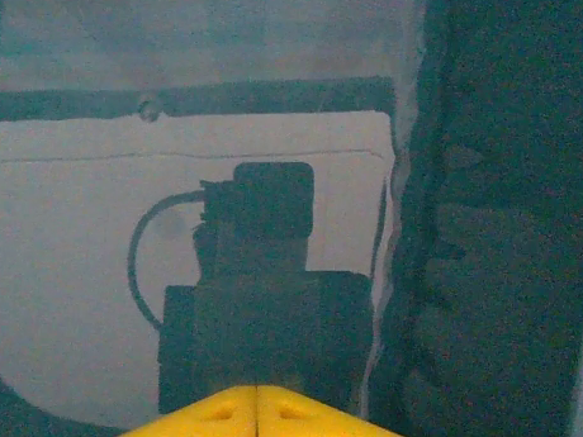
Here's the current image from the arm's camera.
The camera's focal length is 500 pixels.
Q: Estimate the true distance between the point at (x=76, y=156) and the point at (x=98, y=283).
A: Roughly 3.3 centimeters in a straight line.
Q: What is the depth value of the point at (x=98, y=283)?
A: The point at (x=98, y=283) sits about 12.6 centimeters away.
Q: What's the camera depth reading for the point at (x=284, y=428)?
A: Estimated at 7.2 centimeters.
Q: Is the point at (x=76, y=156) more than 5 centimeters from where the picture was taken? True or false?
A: True
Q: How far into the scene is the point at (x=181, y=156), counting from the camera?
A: Roughly 12.4 centimeters from the viewpoint.
